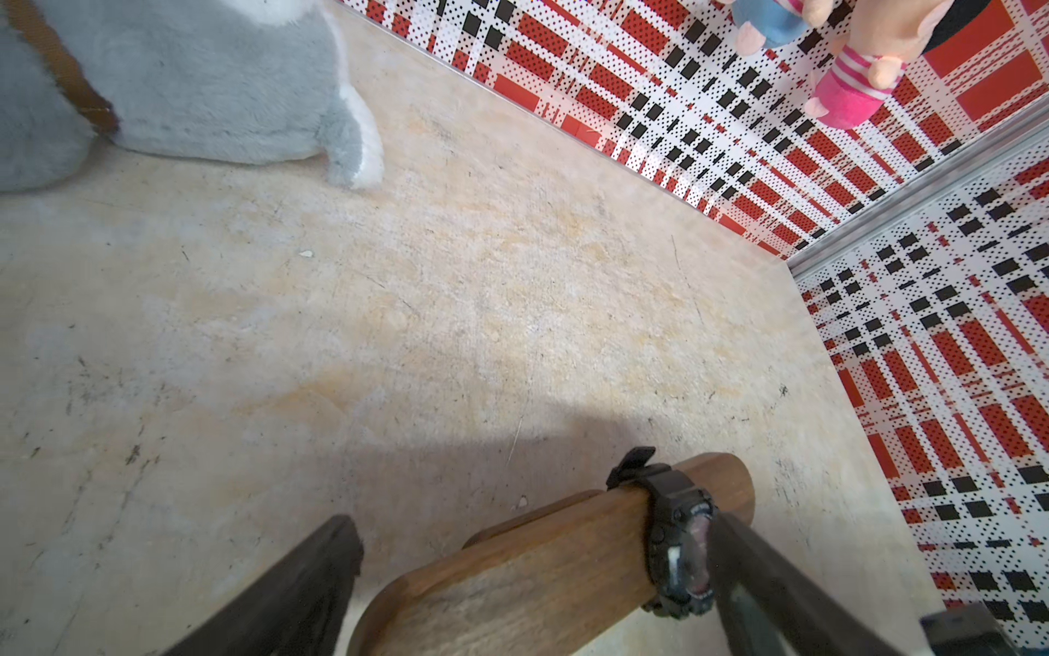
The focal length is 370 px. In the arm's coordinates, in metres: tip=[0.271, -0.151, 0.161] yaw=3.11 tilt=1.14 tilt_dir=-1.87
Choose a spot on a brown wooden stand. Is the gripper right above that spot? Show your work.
Brown wooden stand: at (544, 579)
Spot straight below the gripper: (442, 554)
Gap right in the picture ≈ 0.044 m
Gap up in the picture ≈ -0.008 m
Picture right, in the arm's axes = (cos(yaw), sin(yaw)) = (cos(3.11), sin(3.11)) = (-1.000, 0.032)
Picture up, in the arm's axes = (-sin(yaw), cos(yaw)) = (-0.032, -1.000)
Move = gap right × picture right + gap up × picture up = 0.044 × (-1.000, 0.032) + (-0.008) × (-0.032, -1.000) = (-0.044, 0.009) m
New position = tip + move = (0.271, -0.151) + (-0.044, 0.009) = (0.227, -0.142) m
Distance to move = √((-0.044)² + 0.009²) = 0.045 m
Lined up (within 0.02 m)? 0.045 ≥ 0.02, so no
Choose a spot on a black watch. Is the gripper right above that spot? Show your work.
Black watch: at (683, 507)
Spot straight below the gripper: (442, 554)
Gap right in the picture ≈ 0.118 m
Gap up in the picture ≈ 0.022 m
Picture right, in the arm's axes = (cos(yaw), sin(yaw)) = (cos(3.11), sin(3.11)) = (-1.000, 0.032)
Picture up, in the arm's axes = (-sin(yaw), cos(yaw)) = (-0.032, -1.000)
Move = gap right × picture right + gap up × picture up = 0.118 × (-1.000, 0.032) + 0.022 × (-0.032, -1.000) = (-0.119, -0.018) m
New position = tip + move = (0.271, -0.151) + (-0.119, -0.018) = (0.152, -0.169) m
Distance to move = √((-0.119)² + (-0.018)²) = 0.120 m
Lined up (within 0.02 m)? 0.120 ≥ 0.02, so no
